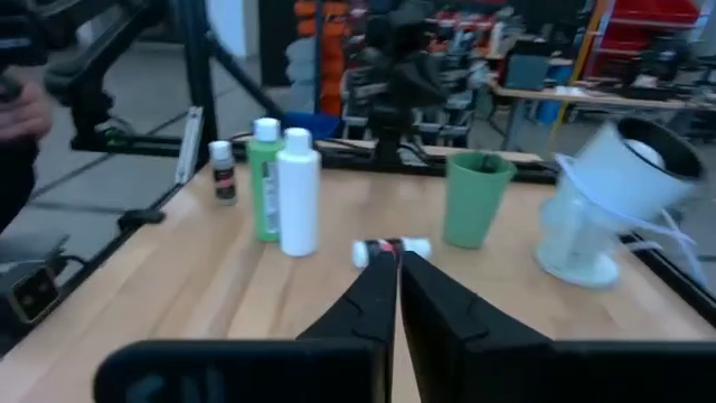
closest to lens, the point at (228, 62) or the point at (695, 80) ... The point at (228, 62).
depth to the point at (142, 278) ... 42.2 cm.
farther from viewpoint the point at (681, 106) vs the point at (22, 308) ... The point at (681, 106).
